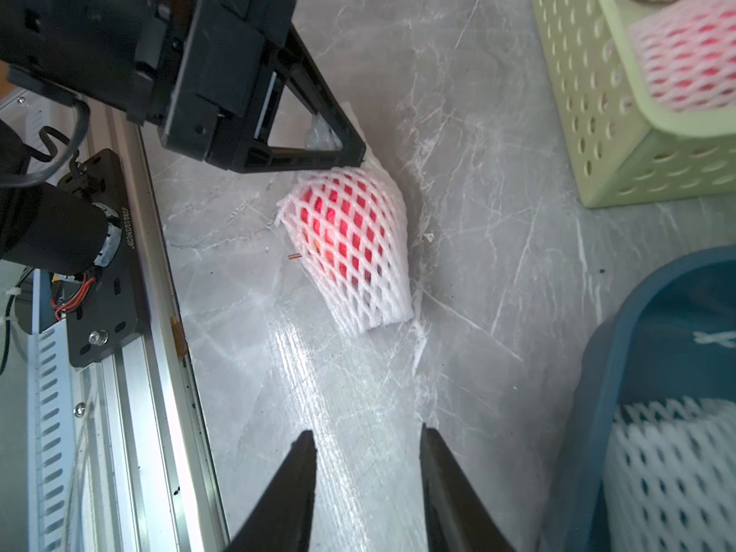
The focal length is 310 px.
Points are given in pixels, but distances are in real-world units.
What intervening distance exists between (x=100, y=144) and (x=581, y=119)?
0.450m

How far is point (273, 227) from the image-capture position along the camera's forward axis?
25.1cm

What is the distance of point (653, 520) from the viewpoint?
0.119 meters

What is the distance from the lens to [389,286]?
0.184 meters

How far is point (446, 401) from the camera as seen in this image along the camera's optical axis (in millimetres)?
187

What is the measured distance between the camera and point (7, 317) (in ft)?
0.958

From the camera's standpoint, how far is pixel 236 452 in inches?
8.27

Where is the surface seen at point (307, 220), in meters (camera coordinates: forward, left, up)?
(0.187, 0.037, 0.032)

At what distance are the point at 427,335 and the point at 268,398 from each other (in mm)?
116

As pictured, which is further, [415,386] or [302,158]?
[415,386]

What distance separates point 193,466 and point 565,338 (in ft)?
0.833

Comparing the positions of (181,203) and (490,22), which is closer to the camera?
(490,22)

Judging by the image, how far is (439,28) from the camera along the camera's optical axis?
0.869ft

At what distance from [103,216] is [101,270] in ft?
0.146

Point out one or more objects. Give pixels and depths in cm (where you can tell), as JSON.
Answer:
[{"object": "apple", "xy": [319, 217], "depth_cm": 18.4}, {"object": "net", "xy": [370, 267]}]

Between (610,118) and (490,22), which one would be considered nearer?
(610,118)

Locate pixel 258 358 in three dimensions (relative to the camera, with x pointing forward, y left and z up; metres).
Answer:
(0.224, 0.079, -0.055)

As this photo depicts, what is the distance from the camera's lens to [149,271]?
0.274 m
